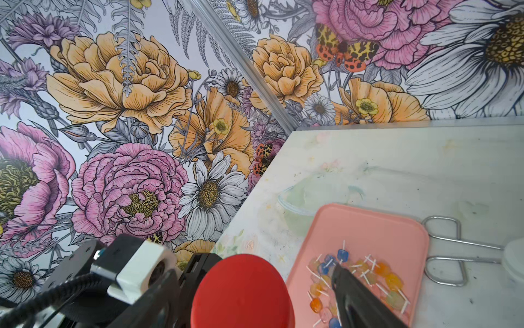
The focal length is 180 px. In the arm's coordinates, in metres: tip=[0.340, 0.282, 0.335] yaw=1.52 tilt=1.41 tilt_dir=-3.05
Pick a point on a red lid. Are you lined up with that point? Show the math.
Red lid: at (241, 296)
Spot straight below the gripper: below the image
Error right in the image ~ -0.006 m
Error up in the image ~ -0.009 m, ignoring height (the point only appears above the landing spot because of the viewpoint)
Image right, in the arm's axes = (cos(yaw), sin(yaw)) = (cos(1.52), sin(1.52)) = (0.051, 0.999)
Image up, in the arm's axes = (-sin(yaw), cos(yaw)) = (-0.999, 0.051)
Move = error right * image right + error up * image up = -0.006 * (0.051, 0.999) + (-0.009) * (-0.999, 0.051) = (0.009, -0.006) m
New position = tip + move = (0.340, 0.282) + (0.009, -0.006) = (0.349, 0.276) m
Distance to move = sqrt(0.009**2 + (-0.006)**2) = 0.011 m
Lined up (within 0.02 m)? 0.011 < 0.02, so yes
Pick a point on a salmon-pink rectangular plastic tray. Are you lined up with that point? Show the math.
Salmon-pink rectangular plastic tray: at (392, 237)
Spot straight below the gripper: below the image
Error right in the image ~ 0.057 m
Error up in the image ~ 0.158 m
Image right, in the arm's axes = (cos(yaw), sin(yaw)) = (cos(1.52), sin(1.52)) = (0.051, 0.999)
Image up, in the arm's axes = (-sin(yaw), cos(yaw)) = (-0.999, 0.051)
Move = error right * image right + error up * image up = 0.057 * (0.051, 0.999) + 0.158 * (-0.999, 0.051) = (-0.155, 0.065) m
New position = tip + move = (0.340, 0.282) + (-0.155, 0.065) = (0.185, 0.347) m
Distance to move = sqrt((-0.155)**2 + 0.065**2) = 0.168 m
Lined up (within 0.02 m)? 0.168 >= 0.02, so no
